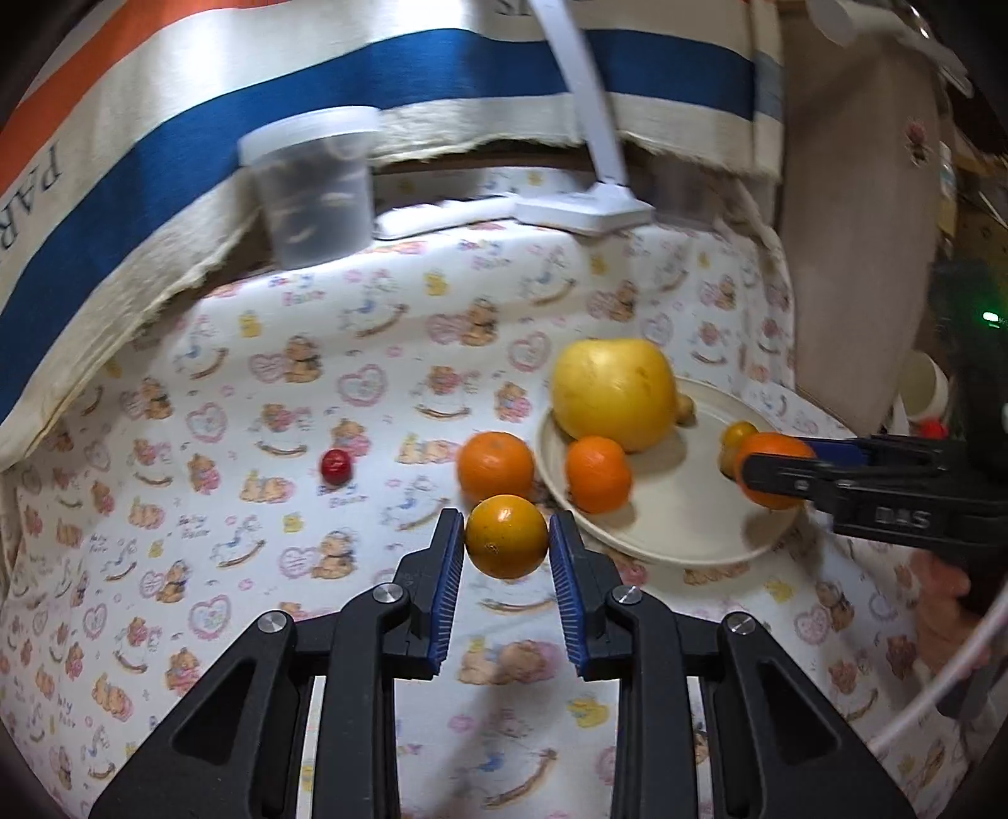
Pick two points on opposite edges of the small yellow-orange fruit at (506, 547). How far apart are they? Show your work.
Physical size ≈ 2.8 cm
Endpoints: (506, 494), (506, 579)
Size in pixels = 579 - 494 = 85 px
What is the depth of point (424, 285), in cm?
25.0
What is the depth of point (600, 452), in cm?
21.5
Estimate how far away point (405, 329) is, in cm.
26.2
